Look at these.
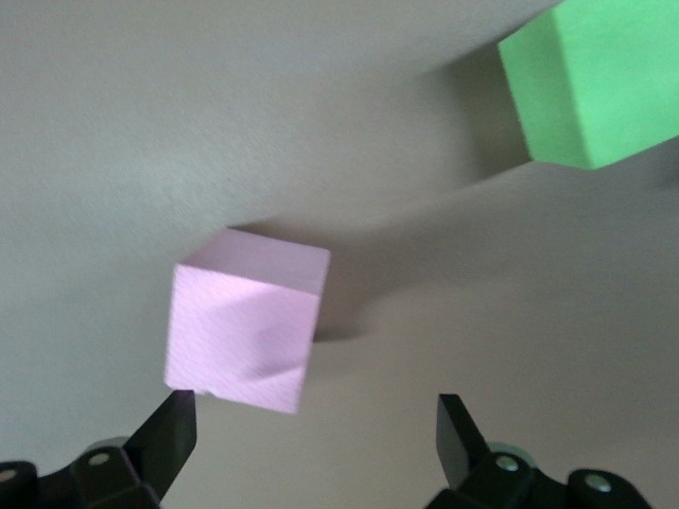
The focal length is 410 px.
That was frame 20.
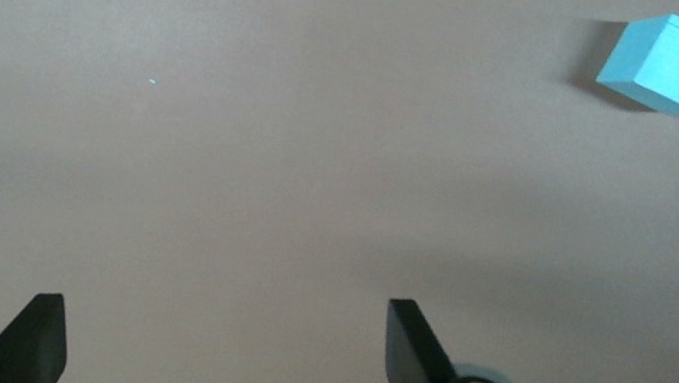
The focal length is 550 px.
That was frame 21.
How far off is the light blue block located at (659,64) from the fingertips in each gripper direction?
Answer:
Right: 12.5 in, then up: 3.2 in, then forward: 10.4 in
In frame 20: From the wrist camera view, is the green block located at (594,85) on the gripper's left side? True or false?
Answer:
False
